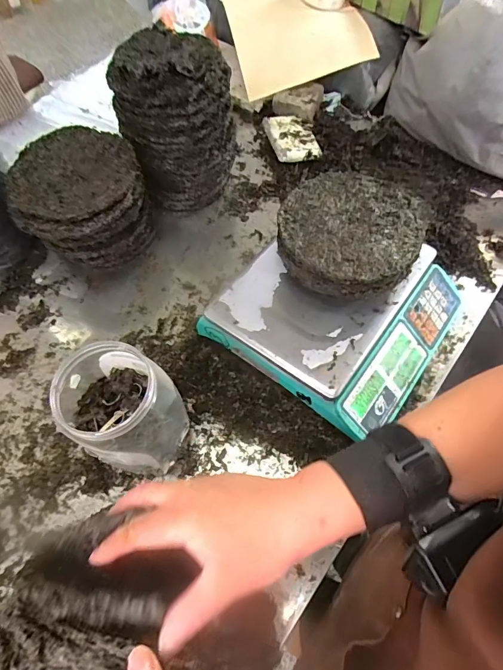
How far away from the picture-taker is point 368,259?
1.813 ft

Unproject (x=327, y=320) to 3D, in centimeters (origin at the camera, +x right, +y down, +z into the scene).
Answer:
(11.5, -2.2, 60.6)

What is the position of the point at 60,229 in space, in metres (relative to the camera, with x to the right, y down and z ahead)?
(-0.300, -0.165, 0.626)

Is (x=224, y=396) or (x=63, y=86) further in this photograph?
(x=63, y=86)

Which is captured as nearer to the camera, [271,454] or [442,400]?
[442,400]

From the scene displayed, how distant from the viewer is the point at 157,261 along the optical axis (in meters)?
0.80

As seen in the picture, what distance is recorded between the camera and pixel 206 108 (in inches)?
27.46

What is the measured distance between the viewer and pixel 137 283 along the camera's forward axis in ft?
2.55

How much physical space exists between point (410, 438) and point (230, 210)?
70.6cm

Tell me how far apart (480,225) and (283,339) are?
1.817 feet

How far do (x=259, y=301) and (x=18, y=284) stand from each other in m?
0.48

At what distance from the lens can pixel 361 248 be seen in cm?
56.5

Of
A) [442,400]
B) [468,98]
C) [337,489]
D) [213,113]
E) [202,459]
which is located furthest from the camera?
[468,98]

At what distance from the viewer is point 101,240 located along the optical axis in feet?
2.31

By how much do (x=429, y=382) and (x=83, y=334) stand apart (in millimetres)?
603

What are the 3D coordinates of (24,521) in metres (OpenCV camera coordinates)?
(-0.319, 0.262, 0.563)

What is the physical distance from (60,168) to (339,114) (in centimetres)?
72.3

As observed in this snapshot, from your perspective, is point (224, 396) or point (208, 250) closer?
point (224, 396)

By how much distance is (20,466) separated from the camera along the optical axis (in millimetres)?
600

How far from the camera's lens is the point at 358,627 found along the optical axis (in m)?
0.32

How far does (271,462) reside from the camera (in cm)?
60.8

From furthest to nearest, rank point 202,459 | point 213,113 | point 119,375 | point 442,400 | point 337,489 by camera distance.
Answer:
point 213,113, point 202,459, point 119,375, point 442,400, point 337,489

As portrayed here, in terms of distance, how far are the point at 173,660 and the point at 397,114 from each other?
1121 millimetres
